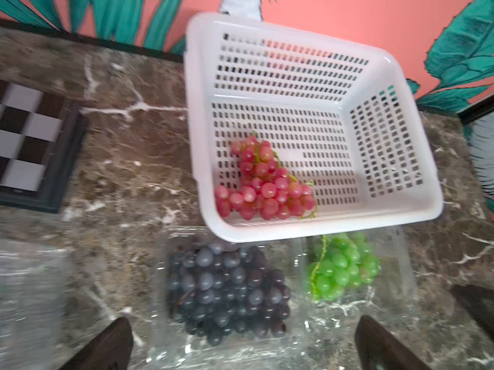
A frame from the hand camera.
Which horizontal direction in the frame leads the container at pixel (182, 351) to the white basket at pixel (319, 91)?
right
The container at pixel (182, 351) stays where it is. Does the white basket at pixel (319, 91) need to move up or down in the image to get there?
down
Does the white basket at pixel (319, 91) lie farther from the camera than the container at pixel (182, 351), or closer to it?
farther
